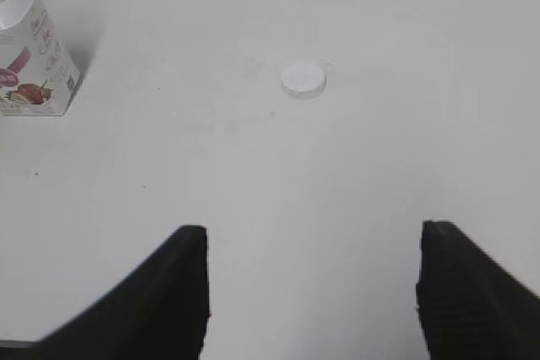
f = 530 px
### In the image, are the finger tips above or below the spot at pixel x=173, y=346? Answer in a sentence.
The finger tips appear above the spot at pixel x=173, y=346 in the image.

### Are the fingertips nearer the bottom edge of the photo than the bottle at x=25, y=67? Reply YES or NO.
YES.

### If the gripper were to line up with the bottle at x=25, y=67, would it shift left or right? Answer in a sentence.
In this image, the bottle at x=25, y=67 sits on the gripper's left.

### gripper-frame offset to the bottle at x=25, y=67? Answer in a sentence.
The TCP reaches the bottle at x=25, y=67 after a tool-frame translation of 215 millimetres left, 38 millimetres down and 304 millimetres forward.

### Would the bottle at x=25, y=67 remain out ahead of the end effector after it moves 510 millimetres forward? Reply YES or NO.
NO

